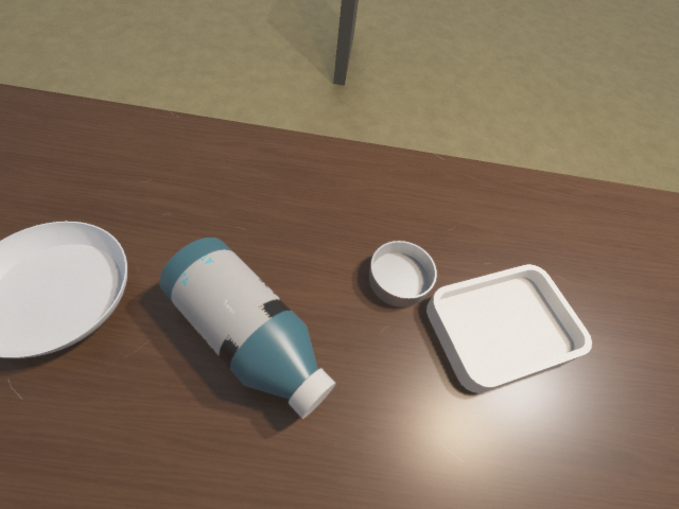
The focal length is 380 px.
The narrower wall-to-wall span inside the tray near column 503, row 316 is 7.3 cm.
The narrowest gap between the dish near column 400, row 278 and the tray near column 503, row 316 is 0.4 cm.
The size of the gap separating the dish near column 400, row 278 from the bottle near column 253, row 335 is 7.1 cm.
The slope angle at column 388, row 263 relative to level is 0°.
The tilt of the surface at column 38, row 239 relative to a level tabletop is 62°.
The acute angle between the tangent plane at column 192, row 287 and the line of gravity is 58°.
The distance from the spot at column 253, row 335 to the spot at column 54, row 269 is 18.5 cm.
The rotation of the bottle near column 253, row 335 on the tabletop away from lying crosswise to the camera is 44°.
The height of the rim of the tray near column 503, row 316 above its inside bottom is 1.4 cm.
